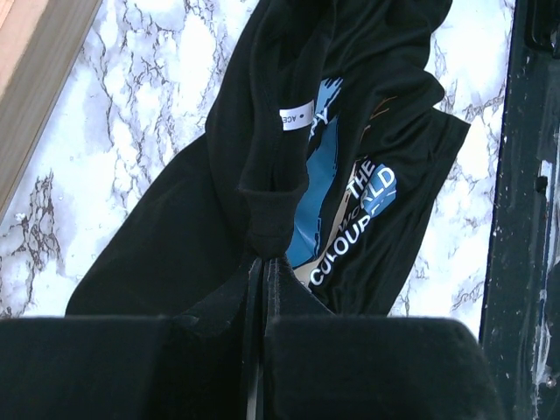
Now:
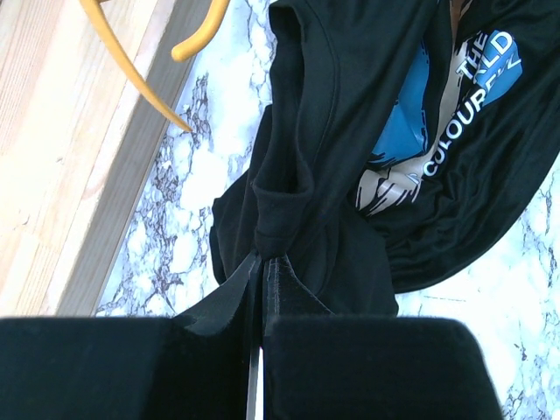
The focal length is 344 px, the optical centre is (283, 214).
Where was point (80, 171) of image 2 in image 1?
out of view
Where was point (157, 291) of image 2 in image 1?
out of view
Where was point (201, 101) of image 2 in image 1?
[44, 209]
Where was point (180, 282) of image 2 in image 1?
out of view
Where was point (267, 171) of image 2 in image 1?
moved
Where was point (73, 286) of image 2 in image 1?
out of view
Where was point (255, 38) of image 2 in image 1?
[117, 136]
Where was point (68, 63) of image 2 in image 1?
out of view
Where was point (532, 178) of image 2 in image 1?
[396, 288]
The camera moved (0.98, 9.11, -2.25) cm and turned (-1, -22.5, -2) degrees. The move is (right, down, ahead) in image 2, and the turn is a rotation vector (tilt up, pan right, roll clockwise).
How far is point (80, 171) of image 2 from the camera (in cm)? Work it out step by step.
In image 1: out of view, so can't triangulate
Depth by eye ≈ 32.9 cm
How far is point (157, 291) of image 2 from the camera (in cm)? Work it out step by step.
In image 1: out of view, so can't triangulate
Depth by eye ≈ 31.9 cm
